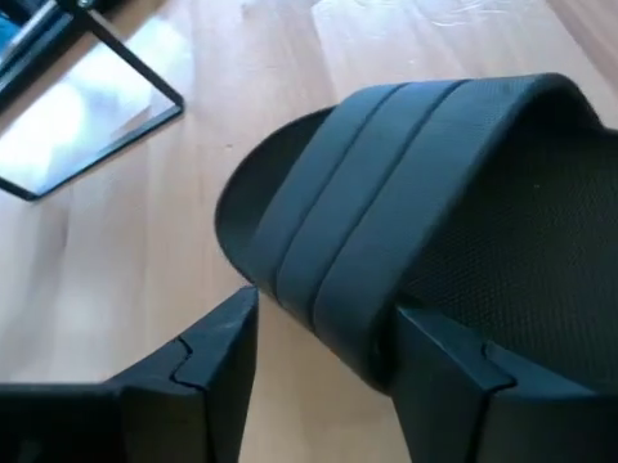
In 3D, how far are the fingertips from the black slide?
4.2 cm
